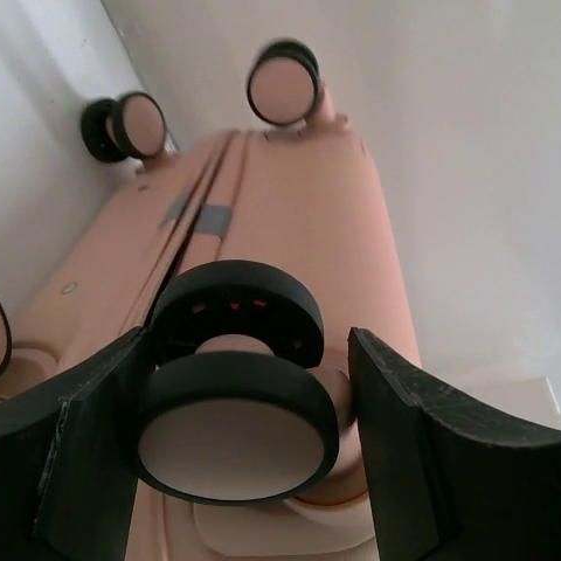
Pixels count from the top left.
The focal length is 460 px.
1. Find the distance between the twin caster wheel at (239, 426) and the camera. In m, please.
Approx. 0.107 meters
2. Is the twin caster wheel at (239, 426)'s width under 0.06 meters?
Yes
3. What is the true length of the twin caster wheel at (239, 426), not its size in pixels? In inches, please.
Approx. 2.7 inches
